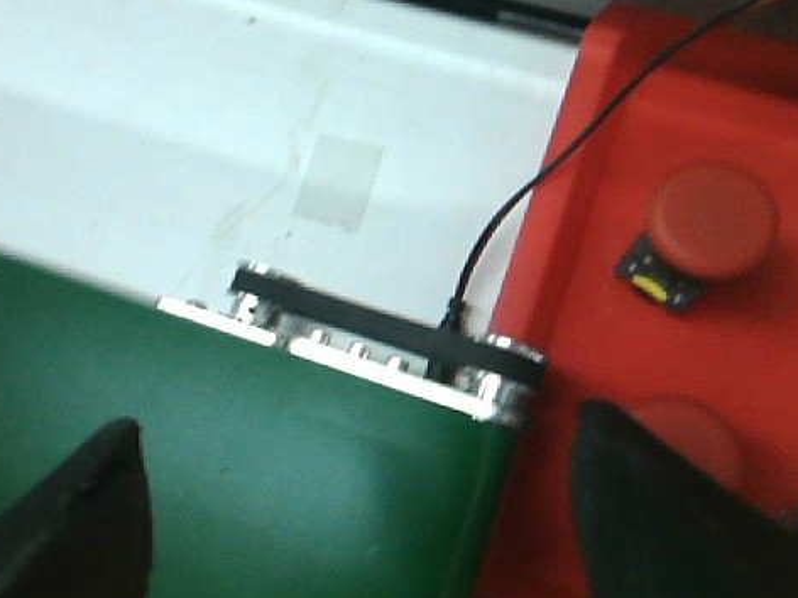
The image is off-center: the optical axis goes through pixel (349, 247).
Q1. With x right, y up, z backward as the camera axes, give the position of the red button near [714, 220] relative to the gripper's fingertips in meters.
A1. (0.109, 0.040, -0.141)

